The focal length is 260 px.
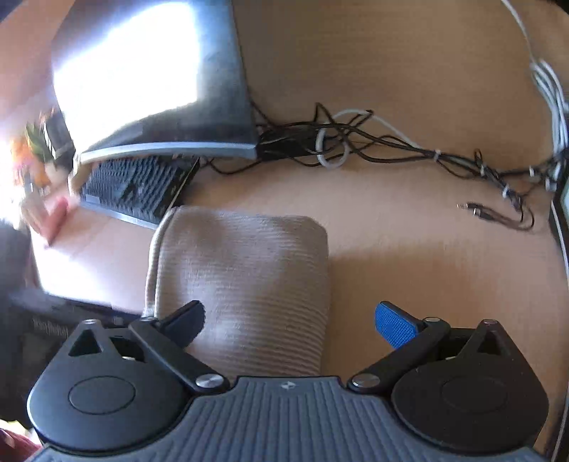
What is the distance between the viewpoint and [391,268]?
0.218 meters

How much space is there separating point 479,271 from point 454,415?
20.2 cm

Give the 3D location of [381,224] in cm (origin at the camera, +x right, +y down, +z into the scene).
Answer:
(9.3, -1.5, 25.9)

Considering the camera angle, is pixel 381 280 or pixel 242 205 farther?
pixel 242 205

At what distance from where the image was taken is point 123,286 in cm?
27.4

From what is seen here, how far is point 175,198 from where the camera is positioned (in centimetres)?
37.1

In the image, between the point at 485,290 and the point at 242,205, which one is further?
the point at 242,205

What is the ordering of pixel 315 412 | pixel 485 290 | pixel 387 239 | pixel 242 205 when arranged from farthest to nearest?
pixel 242 205
pixel 387 239
pixel 485 290
pixel 315 412

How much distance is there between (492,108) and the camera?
0.200 meters

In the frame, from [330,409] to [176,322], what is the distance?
7.1cm

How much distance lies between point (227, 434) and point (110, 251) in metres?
0.397

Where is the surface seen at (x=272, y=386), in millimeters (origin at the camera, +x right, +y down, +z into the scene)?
(-4, 35, 55)

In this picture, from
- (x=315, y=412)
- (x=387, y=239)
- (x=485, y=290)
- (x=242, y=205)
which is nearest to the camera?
(x=315, y=412)

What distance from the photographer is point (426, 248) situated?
223mm

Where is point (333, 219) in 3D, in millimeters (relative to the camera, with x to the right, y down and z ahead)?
(46, -20, 280)

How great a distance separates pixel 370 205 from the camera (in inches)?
11.13

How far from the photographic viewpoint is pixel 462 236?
8.67 inches

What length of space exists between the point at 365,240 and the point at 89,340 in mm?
233

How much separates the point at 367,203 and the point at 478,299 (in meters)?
0.160

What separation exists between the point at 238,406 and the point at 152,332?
0.044 m

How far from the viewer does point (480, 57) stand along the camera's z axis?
0.170 meters

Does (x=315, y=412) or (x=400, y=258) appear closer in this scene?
(x=315, y=412)

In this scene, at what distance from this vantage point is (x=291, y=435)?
40 millimetres
